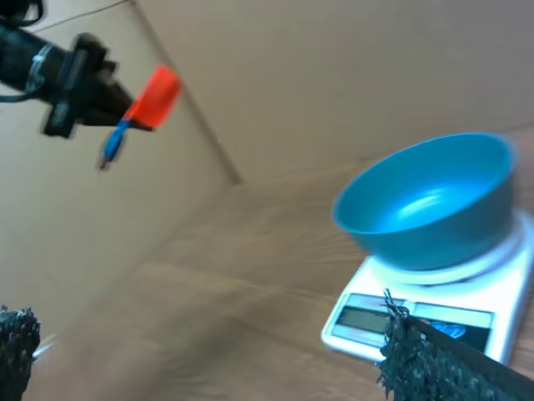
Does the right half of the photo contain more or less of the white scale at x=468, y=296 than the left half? more
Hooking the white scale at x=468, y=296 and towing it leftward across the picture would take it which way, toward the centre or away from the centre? toward the centre
